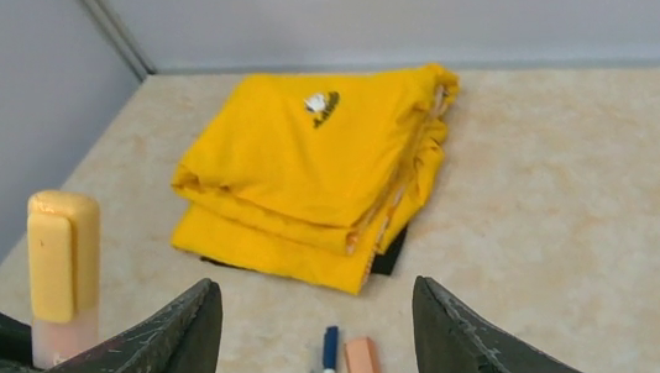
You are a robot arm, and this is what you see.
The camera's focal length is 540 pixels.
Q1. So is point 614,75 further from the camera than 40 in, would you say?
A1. no

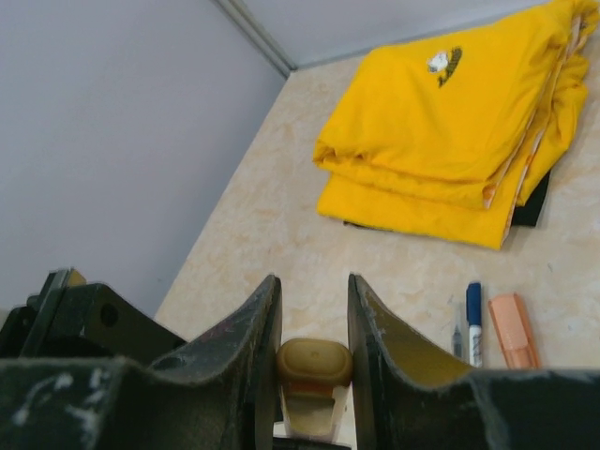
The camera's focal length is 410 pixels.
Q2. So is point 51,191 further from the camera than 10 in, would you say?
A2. yes

